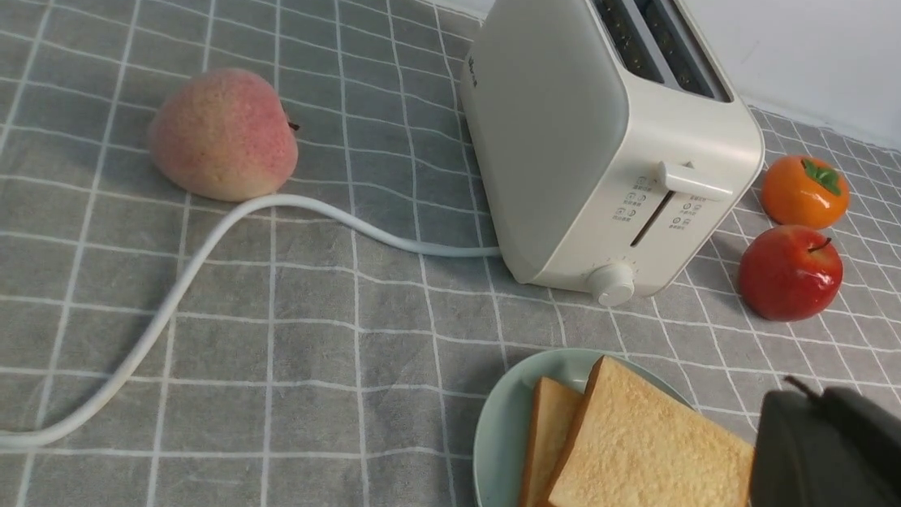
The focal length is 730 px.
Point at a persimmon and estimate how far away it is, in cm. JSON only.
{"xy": [806, 196], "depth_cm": 70.6}
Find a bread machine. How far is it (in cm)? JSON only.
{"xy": [614, 131], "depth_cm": 40.3}
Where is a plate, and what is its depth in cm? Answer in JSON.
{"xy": [564, 364], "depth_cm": 47.0}
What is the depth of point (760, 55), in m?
0.855
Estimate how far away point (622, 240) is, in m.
0.467
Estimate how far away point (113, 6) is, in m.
0.490
